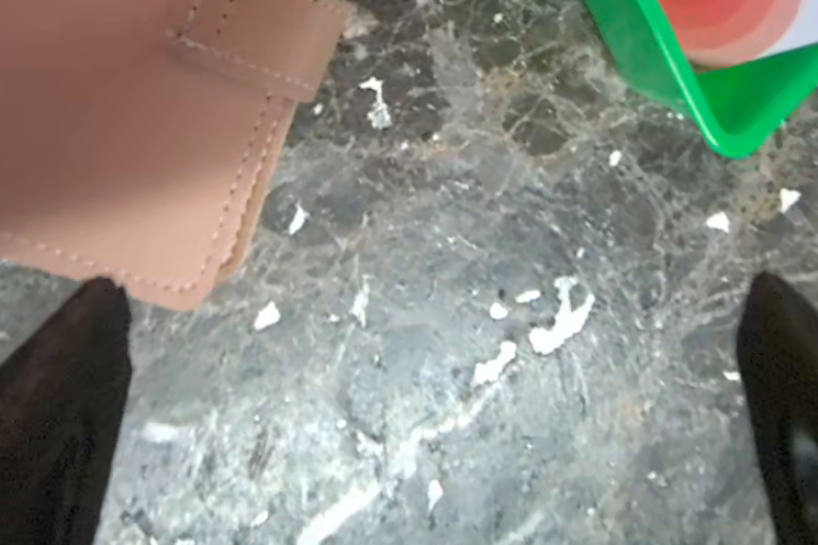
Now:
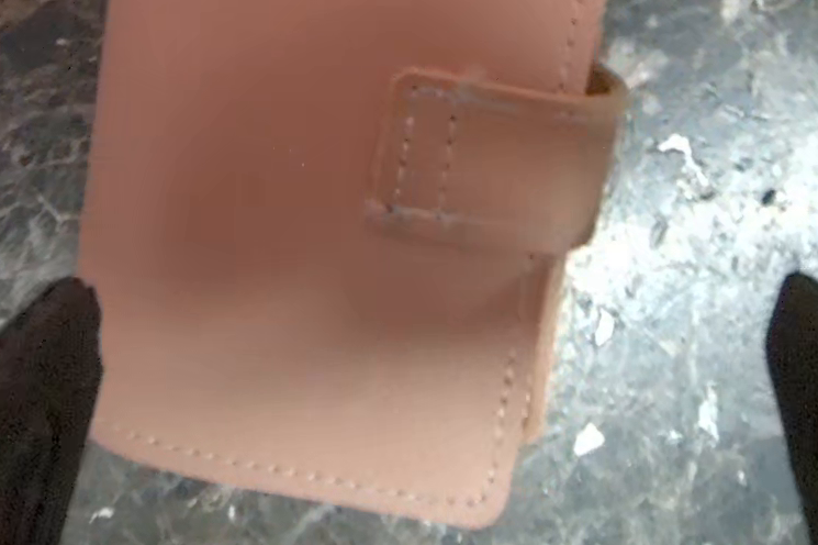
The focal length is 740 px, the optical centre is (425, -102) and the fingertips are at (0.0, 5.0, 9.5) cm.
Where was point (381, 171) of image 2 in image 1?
[177, 9]
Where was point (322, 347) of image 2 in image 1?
[89, 141]
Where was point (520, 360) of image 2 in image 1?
[244, 178]
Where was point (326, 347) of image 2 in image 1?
[93, 142]
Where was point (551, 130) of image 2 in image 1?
[302, 8]
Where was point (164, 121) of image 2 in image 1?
out of view
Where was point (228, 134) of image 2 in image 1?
out of view
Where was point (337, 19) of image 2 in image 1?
out of view
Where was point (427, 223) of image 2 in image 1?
[202, 53]
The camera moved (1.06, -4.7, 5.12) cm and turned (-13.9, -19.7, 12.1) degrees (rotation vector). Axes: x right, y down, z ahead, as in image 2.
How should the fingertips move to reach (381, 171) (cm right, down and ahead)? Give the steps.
Match in image 1: (177, 9)
Lens distortion: small
With the camera's turn undone = (177, 9) rotated by (13.9, 19.7, -12.1) degrees = (449, -153)
Shift in y = -153 - 171 = -324 px
Pixels from centre = -153 - (-102) = -51 px
Depth = (focal length * move down - pixels from centre * move ahead) / shift = (740 * (-4.7) - (-51) * 5.12) / (-324) = (-3478 - (-261.12)) / (-324) = -3216.88 / (-324) = 9.9 cm
Right of the camera ≈ -0.6 cm
Down from the camera ≈ 3.4 cm
From the fingertips = (right, down, depth) - fingertips = (-0.6, 3.4, 9.9) - (0.0, 5.0, 9.5) = (-0.6, -1.6, 0.4) cm
Between the fingers? maybe
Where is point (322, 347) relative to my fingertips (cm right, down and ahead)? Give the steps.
Match in image 1: (89, 141)
Lens distortion: small
With the camera's turn undone = (89, 141) rotated by (13.9, 19.7, -12.1) degrees = (405, -27)
Shift in y = -27 - 347 = -374 px
Pixels from centre = -27 - (-102) = 75 px
Depth = (focal length * move down - pixels from centre * move ahead) / shift = (740 * (-4.7) - 75 * 5.12) / (-374) = (-3478 - 384) / (-374) = -3862 / (-374) = 10.3 cm
Right of the camera ≈ -1.4 cm
Down from the camera ≈ 5.9 cm
From the fingertips = (right, down, depth) - fingertips = (-1.4, 5.9, 10.3) - (0.0, 5.0, 9.5) = (-1.4, 0.9, 0.8) cm
Between the fingers? maybe
